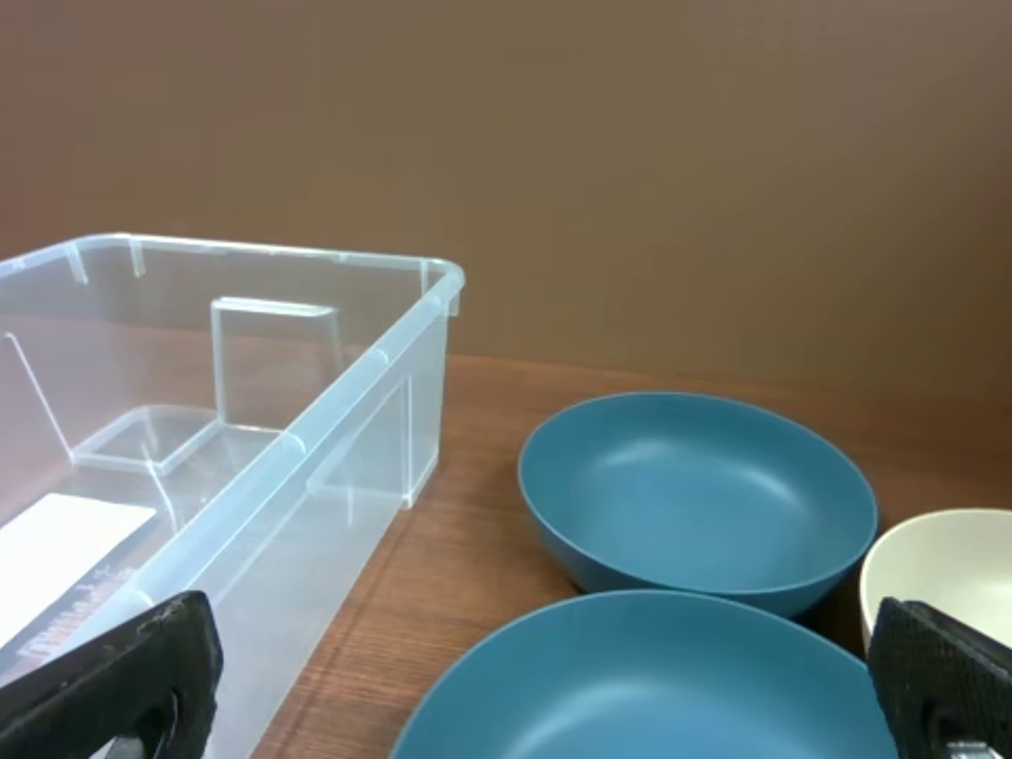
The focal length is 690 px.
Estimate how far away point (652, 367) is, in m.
0.63
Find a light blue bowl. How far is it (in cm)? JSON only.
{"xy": [692, 496], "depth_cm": 44.6}
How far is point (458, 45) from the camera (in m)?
0.53
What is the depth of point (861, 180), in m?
0.54
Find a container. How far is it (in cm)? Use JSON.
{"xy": [192, 378], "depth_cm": 49.9}
